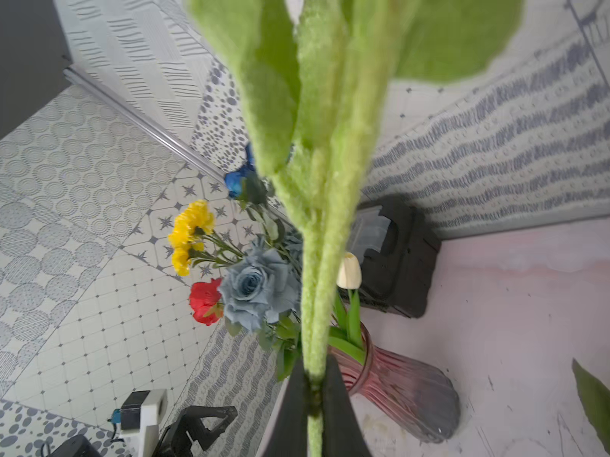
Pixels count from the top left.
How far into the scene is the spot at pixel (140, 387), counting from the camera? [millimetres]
approx. 683 millimetres
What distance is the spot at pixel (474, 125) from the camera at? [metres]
approx. 0.381 metres
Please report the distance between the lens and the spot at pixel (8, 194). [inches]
approx. 24.2 inches
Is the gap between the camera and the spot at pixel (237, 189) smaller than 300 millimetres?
no
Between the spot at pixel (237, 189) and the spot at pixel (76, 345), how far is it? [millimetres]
approx. 593 millimetres
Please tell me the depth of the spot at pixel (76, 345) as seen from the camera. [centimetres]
approx. 63.4 centimetres
